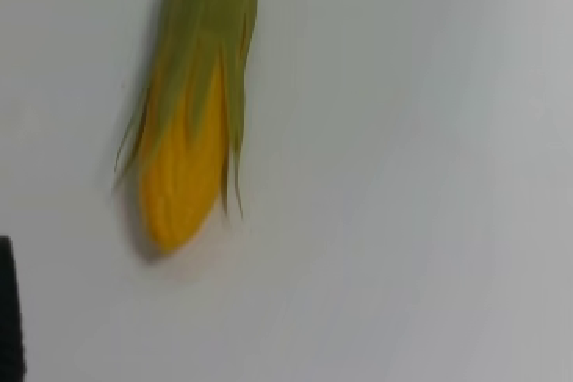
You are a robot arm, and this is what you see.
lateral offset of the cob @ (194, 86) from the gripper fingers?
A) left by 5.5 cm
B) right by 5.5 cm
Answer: A)
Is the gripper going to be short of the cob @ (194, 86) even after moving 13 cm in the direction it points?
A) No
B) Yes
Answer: B)
